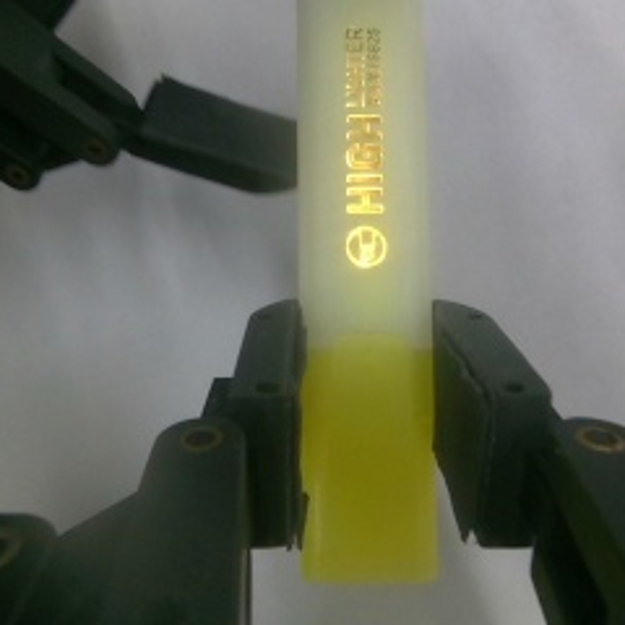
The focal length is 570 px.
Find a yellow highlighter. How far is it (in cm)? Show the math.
Pixel: (365, 397)
Endpoints: (300, 292), (428, 290)
Span in pixels = √((428 − 300)² + (292 − 290)²) = 128 px
Physical span ≈ 1.9 cm
Depth = focal length × physical span ÷ span in pixels = 570 × 1.9 ÷ 128 = 8.5 cm
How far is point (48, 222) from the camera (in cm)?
19.2
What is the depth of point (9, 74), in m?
0.110
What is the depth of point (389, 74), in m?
0.087
